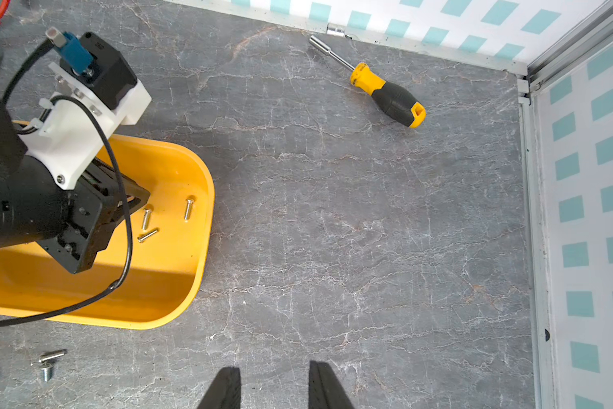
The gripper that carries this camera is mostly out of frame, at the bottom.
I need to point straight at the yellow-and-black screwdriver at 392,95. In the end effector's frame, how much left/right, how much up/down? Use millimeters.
Shift 149 mm right and 81 mm up.

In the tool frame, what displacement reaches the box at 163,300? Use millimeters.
Move 127 mm left, 109 mm down and 175 mm forward.

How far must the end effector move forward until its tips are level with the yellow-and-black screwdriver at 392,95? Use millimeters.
Something like 329 mm.

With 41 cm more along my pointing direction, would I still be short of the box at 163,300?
No.

